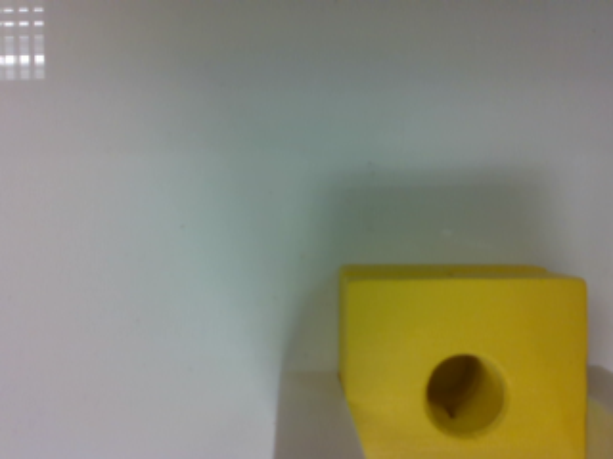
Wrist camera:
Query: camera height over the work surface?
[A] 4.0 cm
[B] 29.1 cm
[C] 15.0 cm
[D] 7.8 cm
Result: C
